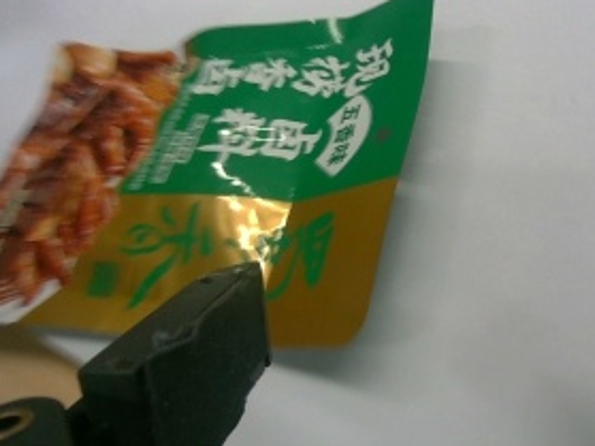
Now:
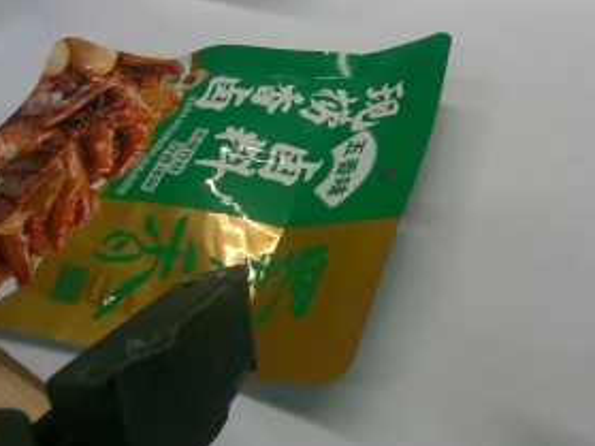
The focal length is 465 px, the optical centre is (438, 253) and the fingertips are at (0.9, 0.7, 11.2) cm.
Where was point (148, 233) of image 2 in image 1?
[165, 223]
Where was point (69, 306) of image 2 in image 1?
[105, 300]
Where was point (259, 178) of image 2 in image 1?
[262, 156]
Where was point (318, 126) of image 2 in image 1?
[313, 97]
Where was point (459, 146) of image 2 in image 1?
[455, 99]
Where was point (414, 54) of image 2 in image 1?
[400, 9]
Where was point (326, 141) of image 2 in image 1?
[323, 111]
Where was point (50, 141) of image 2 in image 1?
[67, 148]
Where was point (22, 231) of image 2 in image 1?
[55, 235]
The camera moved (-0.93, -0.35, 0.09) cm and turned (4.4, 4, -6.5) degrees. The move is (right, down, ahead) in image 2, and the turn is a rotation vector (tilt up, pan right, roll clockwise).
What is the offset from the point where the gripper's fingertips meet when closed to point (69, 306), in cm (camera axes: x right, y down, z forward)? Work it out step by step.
Match in image 1: (105, 300)
Lens distortion: small
With the camera's turn undone = (105, 300) rotated by (-4.4, -4, 6.5) degrees = (45, 297)
Shift in x = 45 − 69 = -24 px
Pixels from centre = 45 − 438 = -393 px
Depth = (focal length × move right − pixels from centre × move ahead) ÷ shift = (465 × (-0.93) − (-393) × 0.09) ÷ (-24) = (-432.45 − (-35.37)) ÷ (-24) = -397.08 ÷ (-24) = 16.5 cm
Right of the camera = (x − centre x) × depth ÷ focal length = (69 − 438) × 16.5 ÷ 465 = -13.1 cm
Down from the camera = (y − centre y) × depth ÷ focal length = (306 − 253) × 16.5 ÷ 465 = 1.9 cm
From the fingertips = (right, down, depth) − fingertips = (-13.1, 1.9, 16.5) − (0.9, 0.7, 11.2) = (-14.0, 1.2, 5.3) cm
If I closed now, would that point be between the fingertips? no
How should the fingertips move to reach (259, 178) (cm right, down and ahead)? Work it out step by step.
Match in image 1: (262, 156)
Lens distortion: small
With the camera's turn undone = (262, 156) rotated by (-4.4, -4, 6.5) degrees = (237, 169)
Shift in x = 237 − 259 = -22 px
Pixels from centre = 237 − 438 = -201 px
Depth = (focal length × move right − pixels from centre × move ahead) ÷ shift = (465 × (-0.93) − (-201) × 0.09) ÷ (-22) = (-432.45 − (-18.09)) ÷ (-22) = -414.36 ÷ (-22) = 18.8 cm
Right of the camera = (x − centre x) × depth ÷ focal length = (259 − 438) × 18.8 ÷ 465 = -7.2 cm
Down from the camera = (y − centre y) × depth ÷ focal length = (178 − 253) × 18.8 ÷ 465 = -3.0 cm
From the fingertips = (right, down, depth) − fingertips = (-7.2, -3.0, 18.8) − (0.9, 0.7, 11.2) = (-8.1, -3.7, 7.6) cm
If I closed now, would that point be between the fingertips? no
